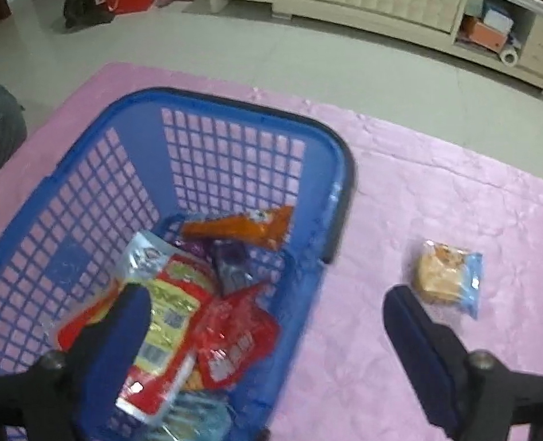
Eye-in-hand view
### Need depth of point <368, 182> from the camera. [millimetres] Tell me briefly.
In this image, the depth of point <368, 182> is roughly 344mm.

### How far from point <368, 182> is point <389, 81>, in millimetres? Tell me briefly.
Point <389, 81> and point <368, 182> sit about 969mm from each other.

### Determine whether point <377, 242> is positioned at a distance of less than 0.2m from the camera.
no

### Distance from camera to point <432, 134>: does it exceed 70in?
no

